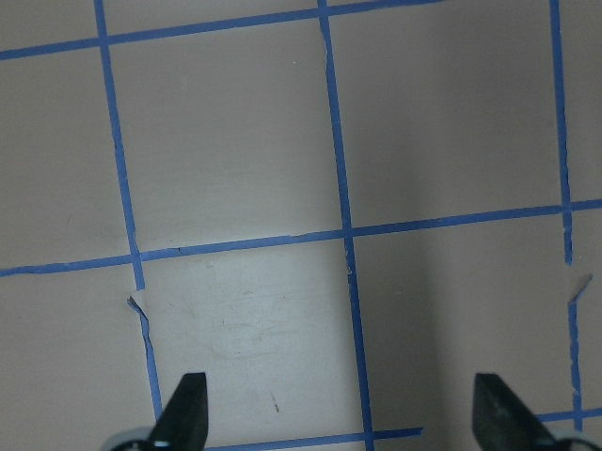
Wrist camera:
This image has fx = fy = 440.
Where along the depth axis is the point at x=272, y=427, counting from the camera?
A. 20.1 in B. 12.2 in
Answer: A
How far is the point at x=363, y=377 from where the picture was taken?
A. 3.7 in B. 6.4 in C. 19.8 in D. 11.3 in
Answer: C
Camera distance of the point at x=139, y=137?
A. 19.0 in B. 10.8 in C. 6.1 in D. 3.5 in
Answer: A
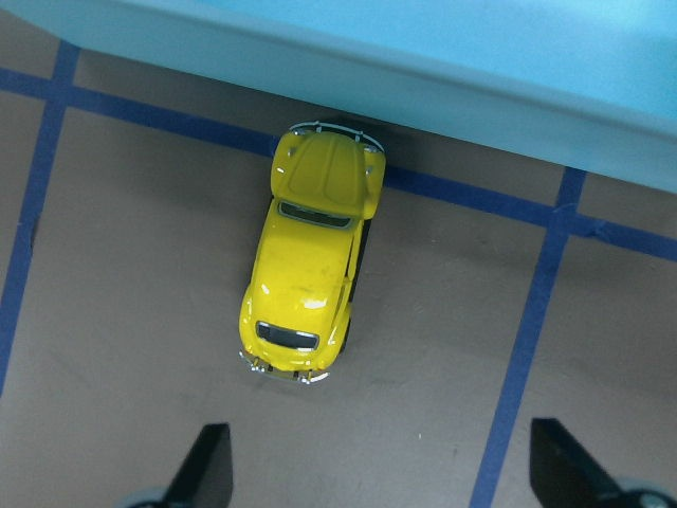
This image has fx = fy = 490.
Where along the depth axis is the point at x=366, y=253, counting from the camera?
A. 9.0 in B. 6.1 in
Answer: A
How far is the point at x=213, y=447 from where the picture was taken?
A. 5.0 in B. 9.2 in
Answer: A
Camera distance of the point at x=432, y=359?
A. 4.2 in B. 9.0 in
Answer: B
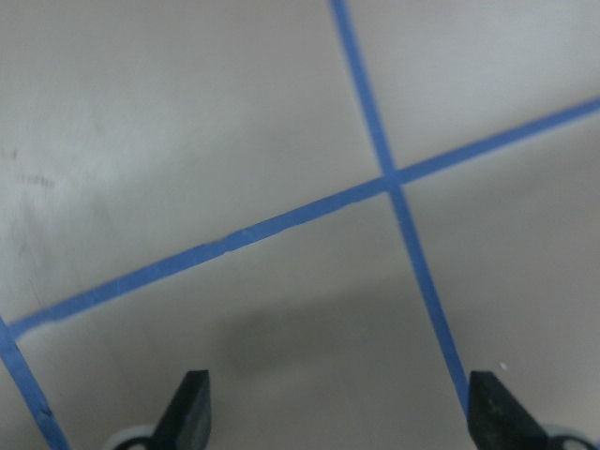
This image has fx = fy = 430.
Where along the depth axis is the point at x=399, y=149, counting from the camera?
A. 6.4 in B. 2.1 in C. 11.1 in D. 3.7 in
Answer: C
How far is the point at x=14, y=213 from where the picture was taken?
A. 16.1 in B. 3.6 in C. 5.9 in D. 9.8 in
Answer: D
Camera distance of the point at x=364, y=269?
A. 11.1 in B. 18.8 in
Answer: A
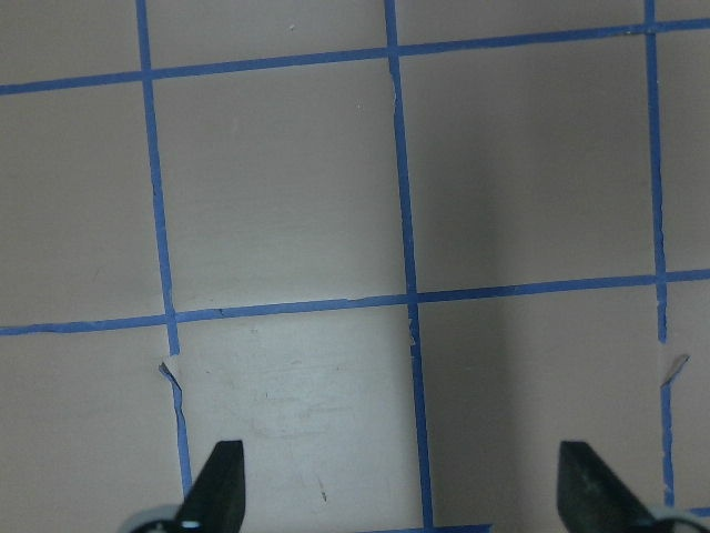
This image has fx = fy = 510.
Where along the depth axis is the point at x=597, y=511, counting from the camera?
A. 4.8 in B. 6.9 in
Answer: A
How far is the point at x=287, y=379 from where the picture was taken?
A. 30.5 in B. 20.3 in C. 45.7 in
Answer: B
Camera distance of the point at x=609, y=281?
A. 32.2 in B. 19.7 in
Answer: B
